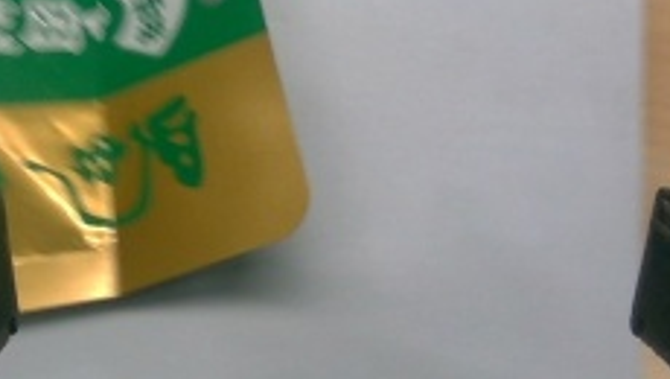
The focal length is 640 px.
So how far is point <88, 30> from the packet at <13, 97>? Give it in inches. 1.2
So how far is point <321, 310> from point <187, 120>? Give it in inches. 2.4
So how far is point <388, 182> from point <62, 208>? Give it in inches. 3.5
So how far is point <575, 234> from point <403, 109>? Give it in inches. 2.3
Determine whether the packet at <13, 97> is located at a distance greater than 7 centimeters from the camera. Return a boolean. True
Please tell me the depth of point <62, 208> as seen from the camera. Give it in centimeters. 15.9
